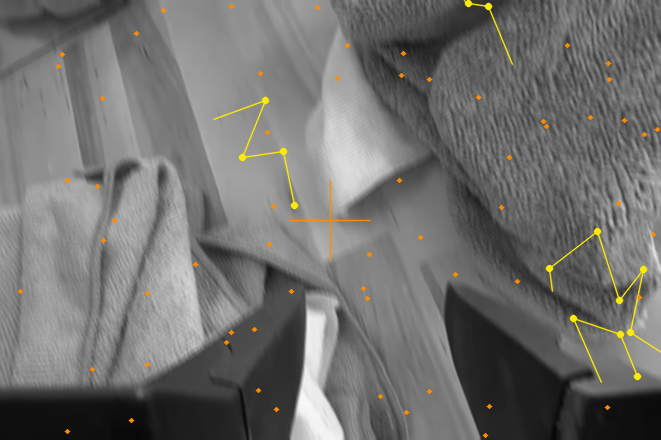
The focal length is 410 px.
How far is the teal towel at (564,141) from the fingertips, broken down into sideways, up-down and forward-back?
Should be 0.074 m right, 0.032 m up and 0.064 m forward.
